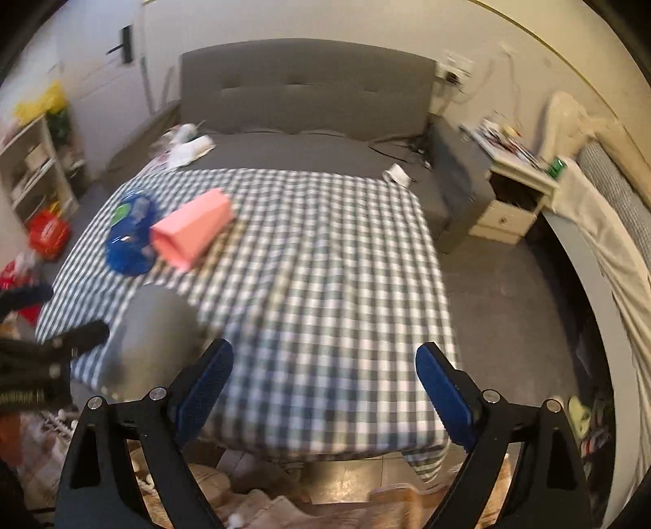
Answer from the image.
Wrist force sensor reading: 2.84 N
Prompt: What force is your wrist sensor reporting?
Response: 2.84 N

Prompt: Is the camera more than 60 cm away from point [431, 336]? Answer yes or no.
Response: no

Prompt: Check which of point [293, 59] and the nightstand at [512, 195] is farther from the camera. Tell me briefly.
Response: The nightstand at [512, 195].

Prompt: Tell me how far into the scene point [334, 64] sits, measured from the camera. [cm] Tell me briefly.
Response: Depth: 75.4 cm.

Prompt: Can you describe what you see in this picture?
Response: Your black gripper arms reach toward a table with a blue and white checked cloth holding a pink object and a blue item, with a grey sofa behind it and a bed and nightstand to the right.

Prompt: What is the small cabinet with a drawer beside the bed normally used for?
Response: Keeping things within reach of the bed

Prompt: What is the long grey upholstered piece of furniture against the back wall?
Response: A sofa

